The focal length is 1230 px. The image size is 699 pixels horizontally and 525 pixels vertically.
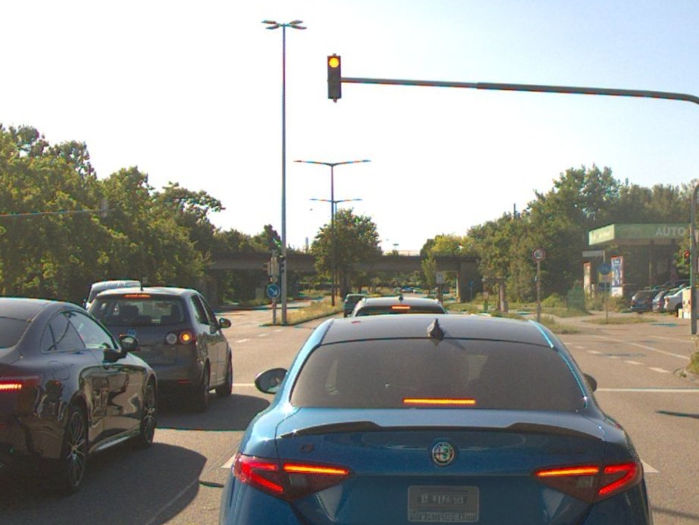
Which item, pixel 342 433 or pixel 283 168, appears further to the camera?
pixel 283 168

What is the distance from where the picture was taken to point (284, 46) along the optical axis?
6202 centimetres

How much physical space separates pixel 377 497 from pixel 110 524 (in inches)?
164

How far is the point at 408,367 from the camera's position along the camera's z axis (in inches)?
184

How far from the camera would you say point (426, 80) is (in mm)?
24764

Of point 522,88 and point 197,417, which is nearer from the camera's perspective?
point 197,417

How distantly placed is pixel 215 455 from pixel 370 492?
7.43 m

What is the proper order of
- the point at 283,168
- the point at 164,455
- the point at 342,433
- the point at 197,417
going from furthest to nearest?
1. the point at 283,168
2. the point at 197,417
3. the point at 164,455
4. the point at 342,433

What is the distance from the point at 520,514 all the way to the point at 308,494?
2.61 ft

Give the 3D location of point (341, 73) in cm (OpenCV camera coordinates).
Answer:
(-14, -355, 2455)

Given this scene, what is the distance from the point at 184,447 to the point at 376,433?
8.24m

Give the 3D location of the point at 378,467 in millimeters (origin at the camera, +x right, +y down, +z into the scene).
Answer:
(107, 717, 4509)

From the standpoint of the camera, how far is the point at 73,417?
30.1ft

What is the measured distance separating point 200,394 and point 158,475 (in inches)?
221

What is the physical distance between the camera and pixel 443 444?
177 inches

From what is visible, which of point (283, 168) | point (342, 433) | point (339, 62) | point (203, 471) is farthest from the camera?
point (283, 168)

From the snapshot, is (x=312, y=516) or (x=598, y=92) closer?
(x=312, y=516)

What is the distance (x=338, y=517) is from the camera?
4.58 meters

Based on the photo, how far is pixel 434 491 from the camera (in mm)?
4502

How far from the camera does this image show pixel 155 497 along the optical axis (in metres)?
9.36

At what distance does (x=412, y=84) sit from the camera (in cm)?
2474

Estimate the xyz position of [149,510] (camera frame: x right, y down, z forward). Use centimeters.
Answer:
(-140, 166, 873)

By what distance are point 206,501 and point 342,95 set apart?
16.2m
